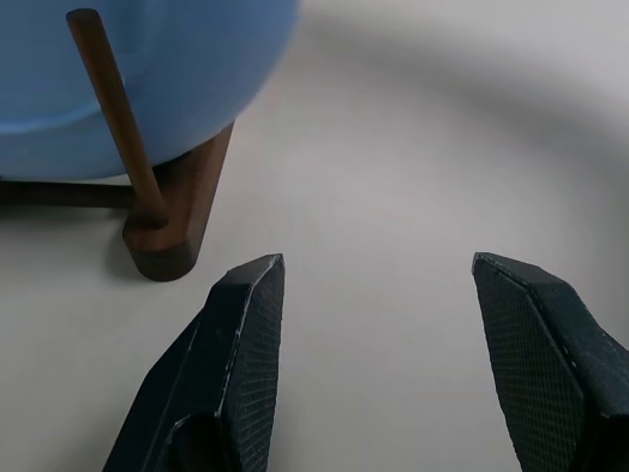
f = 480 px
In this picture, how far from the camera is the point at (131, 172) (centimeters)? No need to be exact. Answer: The point at (131, 172) sits about 16 centimeters away.
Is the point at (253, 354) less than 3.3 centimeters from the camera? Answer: No
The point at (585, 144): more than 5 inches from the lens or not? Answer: Yes
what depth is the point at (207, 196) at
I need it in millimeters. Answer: The camera is 200 millimeters from the point at (207, 196).
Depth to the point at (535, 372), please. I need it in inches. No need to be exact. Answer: It's roughly 3 inches from the lens.
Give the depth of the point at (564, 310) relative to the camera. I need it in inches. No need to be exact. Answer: Looks like 3 inches.
